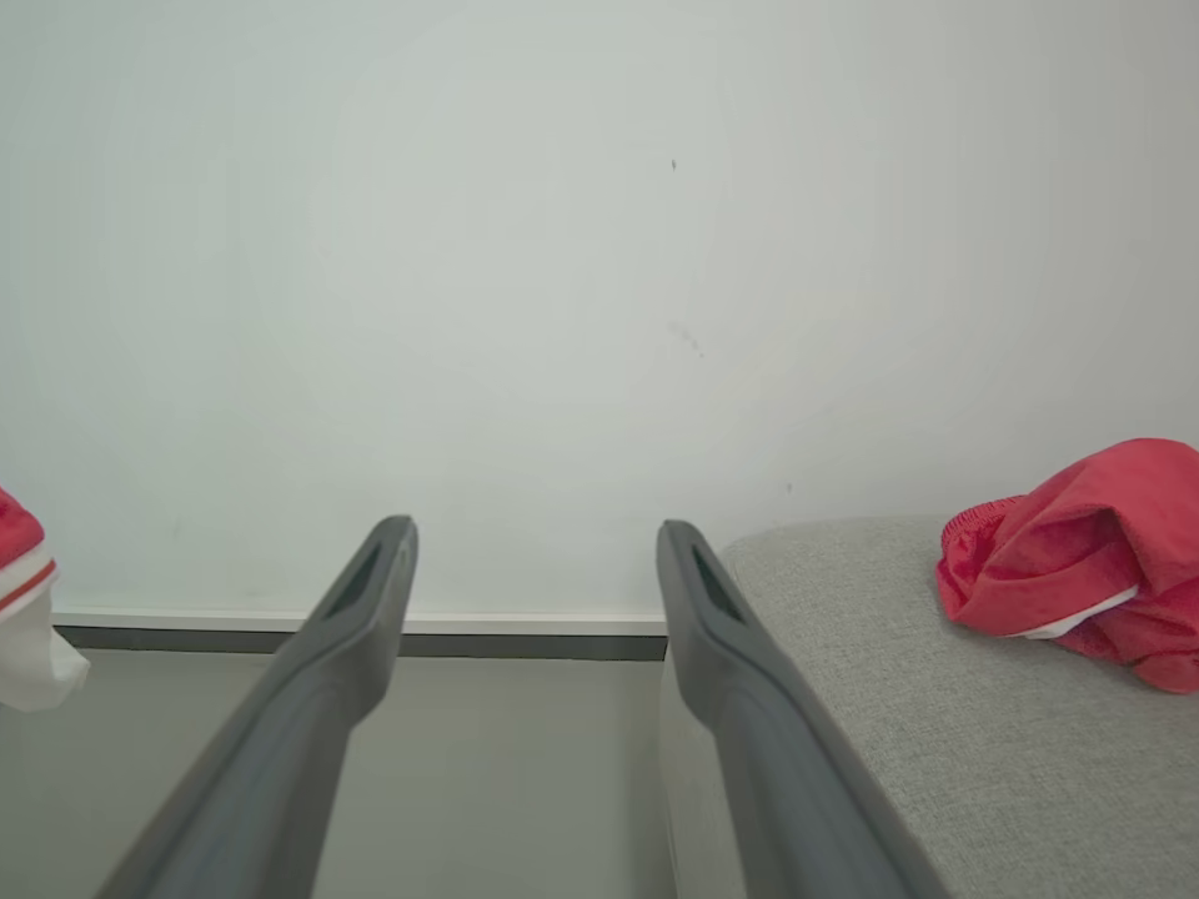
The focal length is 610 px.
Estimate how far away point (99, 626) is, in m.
0.845
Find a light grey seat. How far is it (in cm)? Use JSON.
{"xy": [1080, 784], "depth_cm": 23.3}
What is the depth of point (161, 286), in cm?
64.7
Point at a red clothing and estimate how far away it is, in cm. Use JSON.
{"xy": [1137, 563], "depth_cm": 25.8}
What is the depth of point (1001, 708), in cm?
27.4
